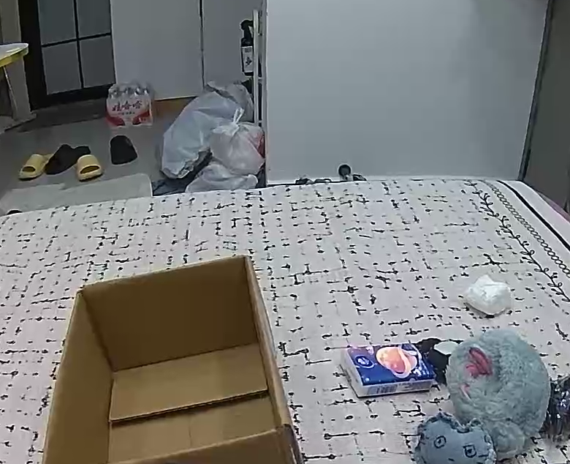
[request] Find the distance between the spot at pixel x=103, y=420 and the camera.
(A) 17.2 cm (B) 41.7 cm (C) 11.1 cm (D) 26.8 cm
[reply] (B) 41.7 cm
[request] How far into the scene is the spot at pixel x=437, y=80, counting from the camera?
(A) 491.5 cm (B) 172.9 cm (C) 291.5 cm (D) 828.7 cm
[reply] (B) 172.9 cm
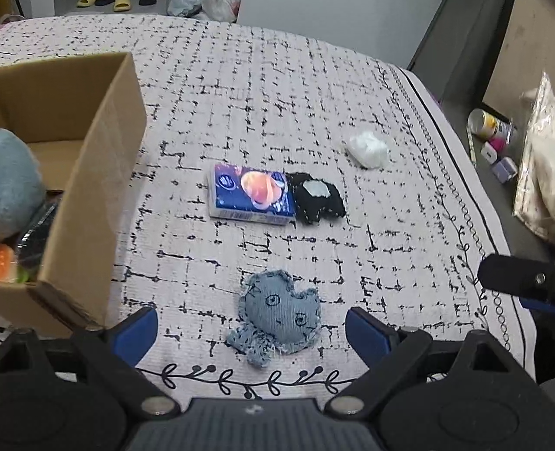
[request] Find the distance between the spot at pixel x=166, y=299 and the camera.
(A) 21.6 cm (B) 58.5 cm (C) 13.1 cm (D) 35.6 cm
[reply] (A) 21.6 cm
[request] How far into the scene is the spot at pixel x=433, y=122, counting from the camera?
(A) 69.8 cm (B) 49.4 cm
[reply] (B) 49.4 cm
